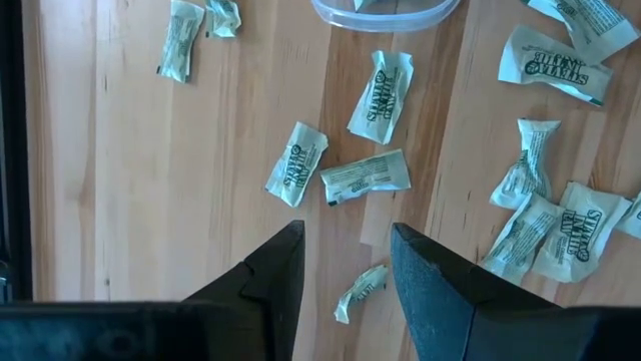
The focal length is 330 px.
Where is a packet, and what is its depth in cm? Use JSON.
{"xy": [379, 106], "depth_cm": 22.2}
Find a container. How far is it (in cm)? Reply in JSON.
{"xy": [391, 15], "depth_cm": 21.5}
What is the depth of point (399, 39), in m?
0.217
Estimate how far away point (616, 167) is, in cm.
19.0
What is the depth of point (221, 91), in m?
0.263
